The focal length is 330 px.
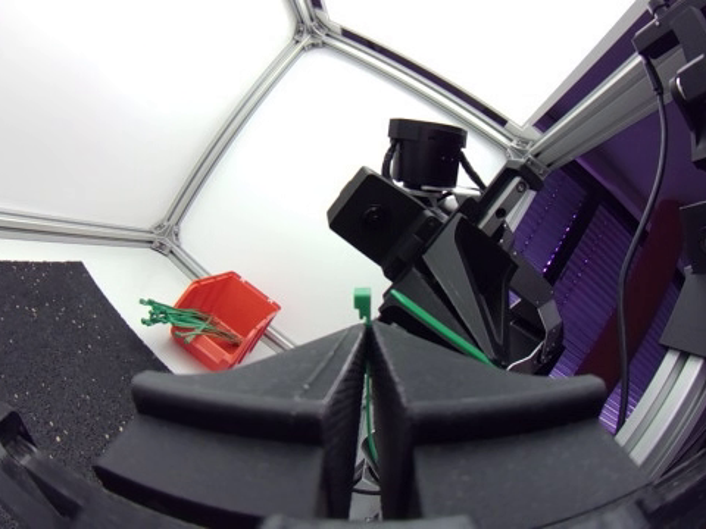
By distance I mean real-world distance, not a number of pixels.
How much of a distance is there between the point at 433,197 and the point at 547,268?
2.539 metres

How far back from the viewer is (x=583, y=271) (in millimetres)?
2230

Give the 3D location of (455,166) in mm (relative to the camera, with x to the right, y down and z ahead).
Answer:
(83, -79, 253)

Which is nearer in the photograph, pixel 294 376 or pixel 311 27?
pixel 294 376

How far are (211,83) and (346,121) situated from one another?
0.367 metres

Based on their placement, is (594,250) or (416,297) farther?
(594,250)

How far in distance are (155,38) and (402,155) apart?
580mm

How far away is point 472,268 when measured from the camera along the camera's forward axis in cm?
17.1

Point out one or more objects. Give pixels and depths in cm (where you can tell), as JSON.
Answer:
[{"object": "tie", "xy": [362, 303]}, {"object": "red box", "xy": [228, 318], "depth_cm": 73.6}]

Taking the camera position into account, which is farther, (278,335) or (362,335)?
(278,335)

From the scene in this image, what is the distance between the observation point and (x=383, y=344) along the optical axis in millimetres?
82

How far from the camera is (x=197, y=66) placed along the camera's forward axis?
1.973ft

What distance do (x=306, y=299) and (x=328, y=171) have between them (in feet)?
1.078

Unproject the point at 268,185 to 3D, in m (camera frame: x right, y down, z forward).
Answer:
(-0.224, -0.204, 0.841)

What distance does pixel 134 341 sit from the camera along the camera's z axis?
1.466 ft

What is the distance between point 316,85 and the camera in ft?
2.679

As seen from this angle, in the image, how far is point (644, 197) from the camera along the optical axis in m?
1.986

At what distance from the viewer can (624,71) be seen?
288mm
